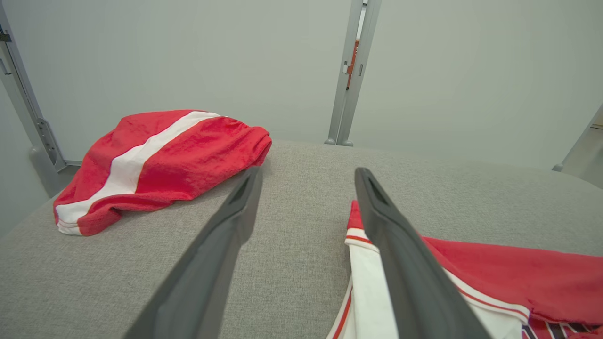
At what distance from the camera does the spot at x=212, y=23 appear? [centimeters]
about 64.9 centimeters

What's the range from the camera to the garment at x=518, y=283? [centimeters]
about 23.0 centimeters

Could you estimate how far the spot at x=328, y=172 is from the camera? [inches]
about 15.2 inches

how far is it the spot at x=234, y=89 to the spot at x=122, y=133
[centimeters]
about 48.3 centimeters

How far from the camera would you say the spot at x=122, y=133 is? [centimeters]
about 30.3 centimeters

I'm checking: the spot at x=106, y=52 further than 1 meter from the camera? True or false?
false

